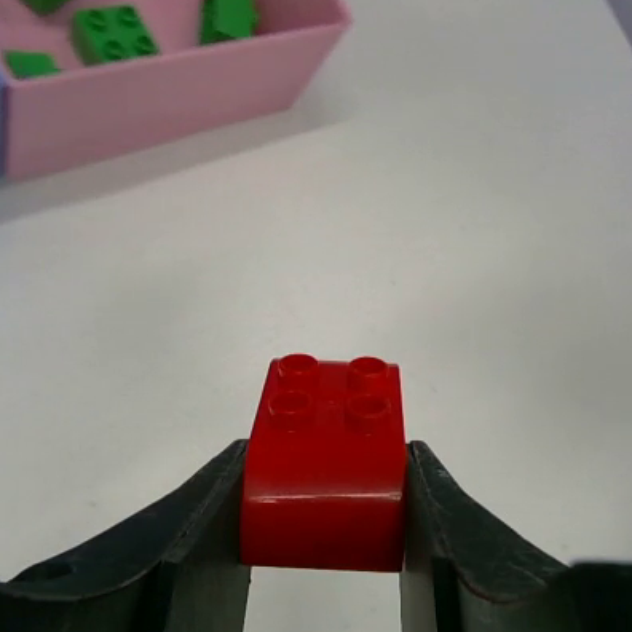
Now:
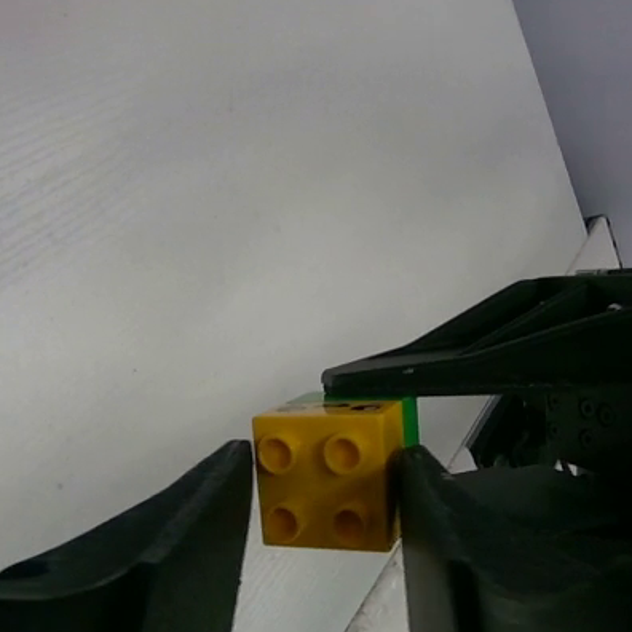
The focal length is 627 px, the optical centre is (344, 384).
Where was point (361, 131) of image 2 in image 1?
[524, 296]
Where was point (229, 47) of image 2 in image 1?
[390, 228]
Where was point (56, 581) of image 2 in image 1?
on the gripper
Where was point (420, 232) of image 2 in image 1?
[594, 393]
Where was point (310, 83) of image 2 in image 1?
[470, 255]
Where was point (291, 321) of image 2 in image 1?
hidden
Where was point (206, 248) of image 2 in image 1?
hidden
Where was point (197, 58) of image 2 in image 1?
[359, 239]
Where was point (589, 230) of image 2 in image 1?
out of view
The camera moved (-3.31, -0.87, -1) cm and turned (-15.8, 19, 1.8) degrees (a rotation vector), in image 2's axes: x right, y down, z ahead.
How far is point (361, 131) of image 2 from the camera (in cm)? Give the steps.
Same point in image 1: (524, 296)
Lens distortion: small
With the camera's turn undone = (524, 296) rotated by (15.8, -19, -1.8) degrees = (310, 111)
Disparity in x = 310 - 361 = -51 px
Pixels from centre = 310 - 344 = -34 px
Depth = (focal length * move right - pixels from centre * move ahead) / disparity = (627 * (-3.31) - (-34) * (-1)) / (-51) = (-2075.37 - 34) / (-51) = -2109.37 / (-51) = 41.4 cm
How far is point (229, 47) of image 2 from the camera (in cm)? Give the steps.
Same point in image 1: (390, 228)
Lens distortion: small
With the camera's turn undone = (390, 228) rotated by (15.8, -19, -1.8) degrees = (161, 16)
Disparity in x = 161 - 229 = -68 px
Pixels from centre = 161 - 344 = -183 px
Depth = (focal length * move right - pixels from centre * move ahead) / disparity = (627 * (-3.31) - (-183) * (-1)) / (-68) = (-2075.37 - 183) / (-68) = -2258.37 / (-68) = 33.2 cm
